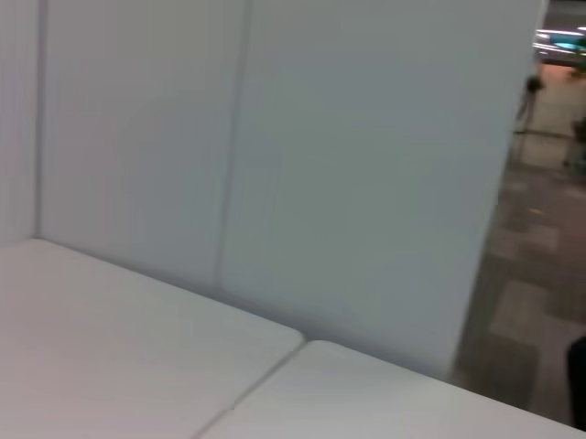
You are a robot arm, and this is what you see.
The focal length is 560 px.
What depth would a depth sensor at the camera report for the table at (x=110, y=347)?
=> 71.8 centimetres or so.
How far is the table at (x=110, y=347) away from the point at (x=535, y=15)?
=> About 64.7 centimetres apart.
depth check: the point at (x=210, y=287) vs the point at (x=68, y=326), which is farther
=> The point at (x=210, y=287) sits farther back.
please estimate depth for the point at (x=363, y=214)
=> Roughly 77.5 centimetres from the viewpoint.
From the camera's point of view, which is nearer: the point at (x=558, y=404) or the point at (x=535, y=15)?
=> The point at (x=535, y=15), it seems.
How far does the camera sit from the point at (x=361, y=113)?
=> Around 74.8 centimetres.
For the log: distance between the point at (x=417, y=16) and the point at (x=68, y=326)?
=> Approximately 60.7 centimetres.
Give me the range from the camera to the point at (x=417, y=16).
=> Somewhere near 69.1 centimetres.
